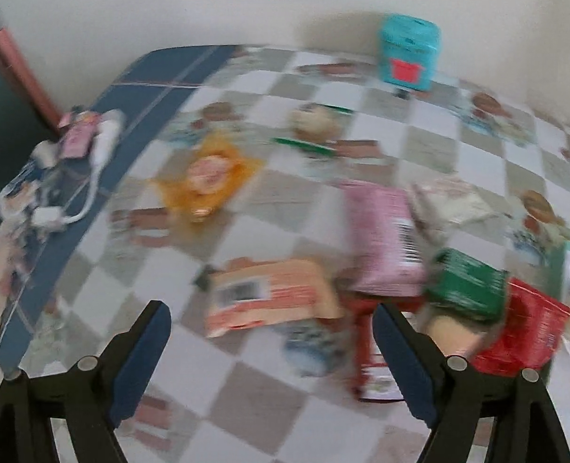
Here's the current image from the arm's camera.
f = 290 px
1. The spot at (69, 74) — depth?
29.6in.
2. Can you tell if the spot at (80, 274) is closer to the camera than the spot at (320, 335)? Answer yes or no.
No.
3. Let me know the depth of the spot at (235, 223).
11.0in.
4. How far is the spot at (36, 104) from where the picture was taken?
35.6in.
